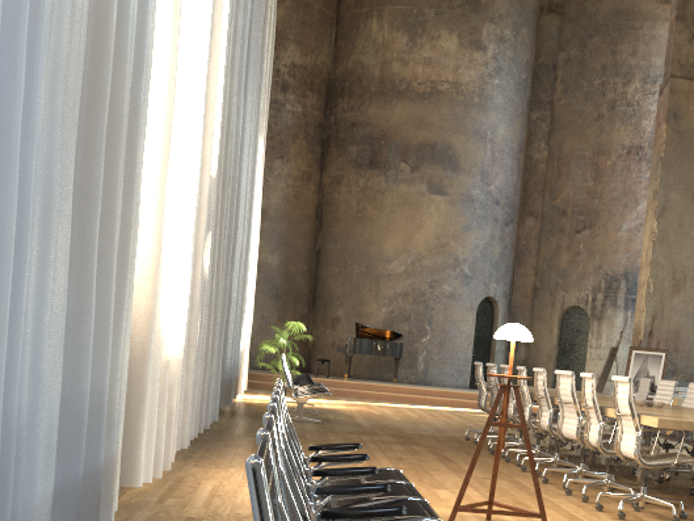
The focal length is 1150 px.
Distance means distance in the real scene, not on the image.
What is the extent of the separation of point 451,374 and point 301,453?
21669 millimetres

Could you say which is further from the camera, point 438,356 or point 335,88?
point 335,88

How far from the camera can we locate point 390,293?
27.4 metres

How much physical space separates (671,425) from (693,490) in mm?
2763

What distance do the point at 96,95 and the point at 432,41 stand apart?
934 inches

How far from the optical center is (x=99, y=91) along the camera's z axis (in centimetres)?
463

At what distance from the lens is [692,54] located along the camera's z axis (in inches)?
845

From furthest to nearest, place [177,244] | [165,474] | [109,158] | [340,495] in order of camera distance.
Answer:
[165,474]
[177,244]
[109,158]
[340,495]

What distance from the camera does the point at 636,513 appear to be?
329 inches

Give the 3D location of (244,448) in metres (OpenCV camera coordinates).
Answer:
(-0.98, 1.78, 10.95)

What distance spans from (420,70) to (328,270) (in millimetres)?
5144

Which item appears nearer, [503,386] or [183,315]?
[503,386]

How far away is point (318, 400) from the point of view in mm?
21740

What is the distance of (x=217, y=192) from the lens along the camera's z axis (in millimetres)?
11068

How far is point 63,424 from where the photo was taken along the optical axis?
4.51 m

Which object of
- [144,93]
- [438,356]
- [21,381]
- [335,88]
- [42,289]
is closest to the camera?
[21,381]

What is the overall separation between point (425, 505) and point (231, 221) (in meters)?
8.82

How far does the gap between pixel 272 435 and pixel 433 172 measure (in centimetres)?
2492

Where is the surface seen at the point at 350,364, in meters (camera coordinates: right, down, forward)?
(0.08, 2.37, 26.55)

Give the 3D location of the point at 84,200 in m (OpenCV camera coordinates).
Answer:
(-0.99, -0.21, 4.59)

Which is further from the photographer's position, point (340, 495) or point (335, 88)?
point (335, 88)

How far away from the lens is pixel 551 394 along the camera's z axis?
1180cm

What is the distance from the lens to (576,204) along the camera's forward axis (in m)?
28.5
